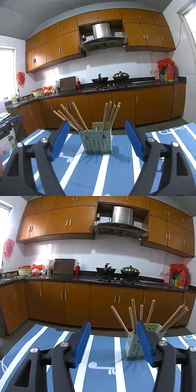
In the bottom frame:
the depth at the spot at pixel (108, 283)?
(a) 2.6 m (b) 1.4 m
b
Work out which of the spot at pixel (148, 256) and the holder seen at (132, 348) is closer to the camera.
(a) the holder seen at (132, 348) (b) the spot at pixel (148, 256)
a
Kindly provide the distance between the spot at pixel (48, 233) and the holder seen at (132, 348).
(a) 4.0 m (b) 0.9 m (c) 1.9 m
c
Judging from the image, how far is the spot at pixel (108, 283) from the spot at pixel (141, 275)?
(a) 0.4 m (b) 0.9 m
b
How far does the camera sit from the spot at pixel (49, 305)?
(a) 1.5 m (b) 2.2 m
a
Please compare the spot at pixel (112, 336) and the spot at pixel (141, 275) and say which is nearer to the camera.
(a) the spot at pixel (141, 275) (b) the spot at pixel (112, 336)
b
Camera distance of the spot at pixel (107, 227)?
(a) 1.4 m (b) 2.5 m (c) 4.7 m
a
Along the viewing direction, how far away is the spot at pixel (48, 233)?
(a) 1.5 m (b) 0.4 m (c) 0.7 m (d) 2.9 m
a
